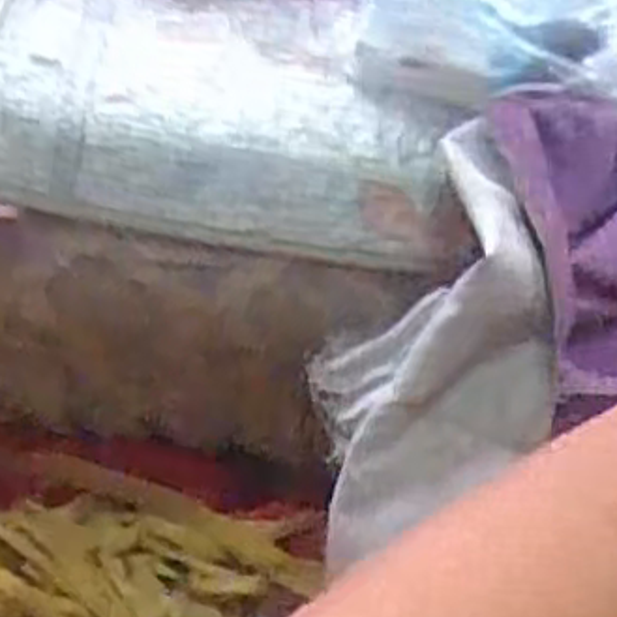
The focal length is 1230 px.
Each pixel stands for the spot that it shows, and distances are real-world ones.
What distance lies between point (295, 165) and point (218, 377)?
0.864 ft

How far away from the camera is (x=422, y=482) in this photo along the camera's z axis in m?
0.617

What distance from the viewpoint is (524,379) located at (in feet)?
2.091

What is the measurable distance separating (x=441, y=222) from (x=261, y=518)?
30.8 cm

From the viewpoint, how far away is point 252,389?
3.076 ft

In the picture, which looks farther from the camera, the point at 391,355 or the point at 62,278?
the point at 62,278

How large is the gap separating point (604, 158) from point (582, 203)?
0.047 metres

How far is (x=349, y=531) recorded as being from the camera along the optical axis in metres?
0.635

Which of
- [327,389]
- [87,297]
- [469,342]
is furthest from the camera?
[87,297]

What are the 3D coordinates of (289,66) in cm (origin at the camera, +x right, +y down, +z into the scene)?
(-1.2, -15.2, 77.6)

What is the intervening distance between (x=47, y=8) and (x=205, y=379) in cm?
29.6

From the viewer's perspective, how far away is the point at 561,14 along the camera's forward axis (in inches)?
27.04

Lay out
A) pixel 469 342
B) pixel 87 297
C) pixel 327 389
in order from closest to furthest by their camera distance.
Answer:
pixel 469 342 < pixel 327 389 < pixel 87 297

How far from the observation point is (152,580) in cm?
91.8

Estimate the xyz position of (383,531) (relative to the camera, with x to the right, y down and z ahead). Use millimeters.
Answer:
(39, 114, 626)

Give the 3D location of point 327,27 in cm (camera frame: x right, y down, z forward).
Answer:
(1.3, -18.5, 81.0)

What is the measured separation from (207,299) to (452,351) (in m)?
0.187

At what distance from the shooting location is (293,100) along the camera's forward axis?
2.474 feet

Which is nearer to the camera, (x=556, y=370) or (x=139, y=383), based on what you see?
(x=556, y=370)

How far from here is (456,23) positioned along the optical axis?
724 mm

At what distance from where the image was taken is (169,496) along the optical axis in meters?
0.995

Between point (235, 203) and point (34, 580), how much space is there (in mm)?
317

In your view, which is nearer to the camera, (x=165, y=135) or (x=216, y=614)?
(x=165, y=135)
